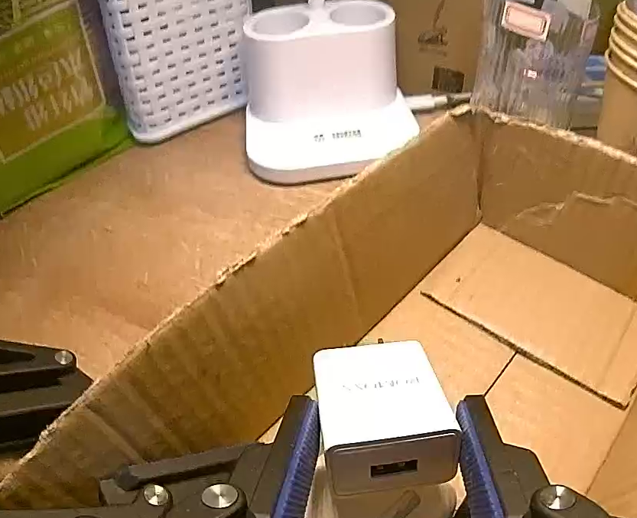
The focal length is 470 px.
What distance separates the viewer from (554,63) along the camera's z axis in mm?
196

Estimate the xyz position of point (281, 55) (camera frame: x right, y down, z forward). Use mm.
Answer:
(-23, -115, 250)

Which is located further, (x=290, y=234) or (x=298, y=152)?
(x=298, y=152)

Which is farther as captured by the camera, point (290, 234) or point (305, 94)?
point (305, 94)

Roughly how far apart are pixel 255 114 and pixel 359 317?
6.55 inches

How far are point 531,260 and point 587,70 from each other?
0.353 feet

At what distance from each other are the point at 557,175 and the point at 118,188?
0.819 ft

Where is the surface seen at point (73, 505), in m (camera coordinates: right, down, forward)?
(-0.078, 0.072, 0.116)

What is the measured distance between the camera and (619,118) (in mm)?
196

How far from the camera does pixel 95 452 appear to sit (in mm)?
118

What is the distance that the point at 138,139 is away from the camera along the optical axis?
0.310 m

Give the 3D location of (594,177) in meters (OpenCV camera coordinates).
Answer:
(0.111, -0.035, 0.167)

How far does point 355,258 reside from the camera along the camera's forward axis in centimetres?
17.1

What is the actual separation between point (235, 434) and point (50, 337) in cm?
12.1

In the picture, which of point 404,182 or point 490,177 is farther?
point 490,177

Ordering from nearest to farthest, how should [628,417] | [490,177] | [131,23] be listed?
[628,417]
[490,177]
[131,23]

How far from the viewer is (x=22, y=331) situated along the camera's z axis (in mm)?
215

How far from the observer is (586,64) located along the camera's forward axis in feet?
0.655

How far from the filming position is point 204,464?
132 mm

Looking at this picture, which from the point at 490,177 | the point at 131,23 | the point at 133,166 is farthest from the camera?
the point at 133,166

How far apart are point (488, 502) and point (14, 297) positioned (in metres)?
0.261

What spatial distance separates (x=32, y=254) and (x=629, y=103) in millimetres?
339

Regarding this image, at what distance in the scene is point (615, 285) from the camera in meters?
0.183
